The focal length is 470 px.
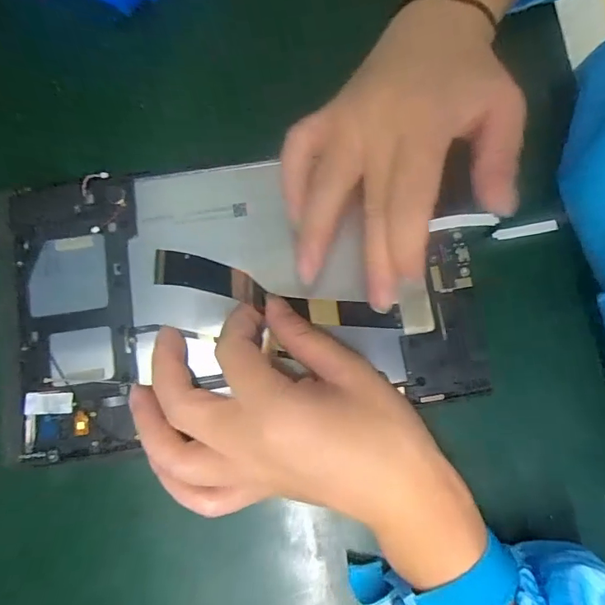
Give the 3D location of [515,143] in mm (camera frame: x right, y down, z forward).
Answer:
(94, -70, 207)

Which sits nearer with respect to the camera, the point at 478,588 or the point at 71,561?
the point at 478,588

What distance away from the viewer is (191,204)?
26.5 cm

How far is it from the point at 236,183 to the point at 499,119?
14.0cm

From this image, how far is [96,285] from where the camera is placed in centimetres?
25.7

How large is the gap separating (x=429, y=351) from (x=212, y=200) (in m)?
0.145

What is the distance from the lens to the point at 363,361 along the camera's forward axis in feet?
0.735

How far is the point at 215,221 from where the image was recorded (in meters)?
0.265

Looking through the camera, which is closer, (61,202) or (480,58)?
(480,58)

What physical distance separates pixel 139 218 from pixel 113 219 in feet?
0.047

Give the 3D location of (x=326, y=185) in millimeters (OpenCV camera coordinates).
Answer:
(11, -55, 221)

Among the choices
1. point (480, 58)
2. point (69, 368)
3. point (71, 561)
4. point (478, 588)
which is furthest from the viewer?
point (71, 561)

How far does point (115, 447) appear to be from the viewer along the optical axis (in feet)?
0.787

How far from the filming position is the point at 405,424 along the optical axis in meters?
0.209

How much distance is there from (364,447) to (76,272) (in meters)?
0.179

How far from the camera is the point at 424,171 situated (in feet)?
0.659

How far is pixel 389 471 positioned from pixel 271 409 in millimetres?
56

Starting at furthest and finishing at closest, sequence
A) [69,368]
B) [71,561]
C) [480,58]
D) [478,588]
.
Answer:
[71,561] > [69,368] > [480,58] > [478,588]

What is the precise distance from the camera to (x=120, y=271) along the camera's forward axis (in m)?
0.258

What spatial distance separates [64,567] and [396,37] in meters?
0.879

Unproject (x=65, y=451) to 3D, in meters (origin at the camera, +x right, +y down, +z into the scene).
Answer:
(-0.120, 0.075, 0.240)

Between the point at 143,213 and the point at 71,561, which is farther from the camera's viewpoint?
the point at 71,561

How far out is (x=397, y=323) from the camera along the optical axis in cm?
25.2
